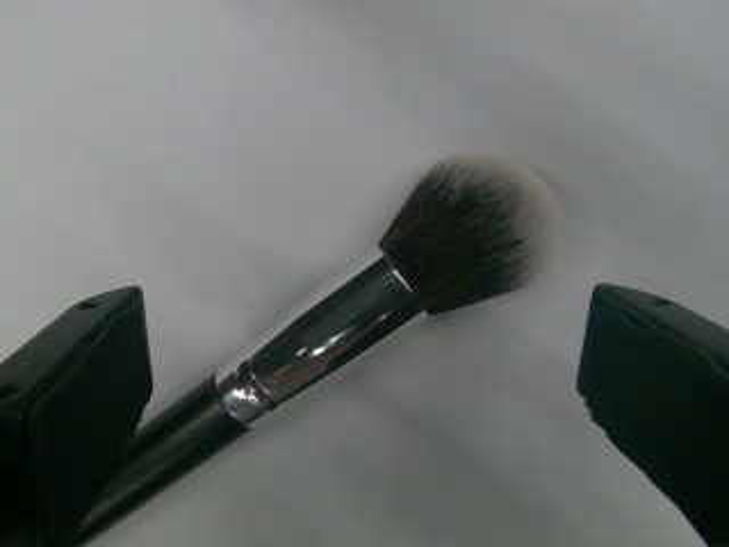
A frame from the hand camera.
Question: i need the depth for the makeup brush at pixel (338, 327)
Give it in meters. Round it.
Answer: Around 0.11 m.

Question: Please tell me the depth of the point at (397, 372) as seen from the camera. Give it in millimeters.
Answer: Maybe 131 mm.

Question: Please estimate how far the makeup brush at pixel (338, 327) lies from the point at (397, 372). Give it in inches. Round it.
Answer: That's roughly 1 in.

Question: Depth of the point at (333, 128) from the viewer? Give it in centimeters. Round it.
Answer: I'd estimate 13 cm.

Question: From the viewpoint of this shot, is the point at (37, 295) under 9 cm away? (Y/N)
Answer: N

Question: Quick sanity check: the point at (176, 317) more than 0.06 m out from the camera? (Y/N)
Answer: Y

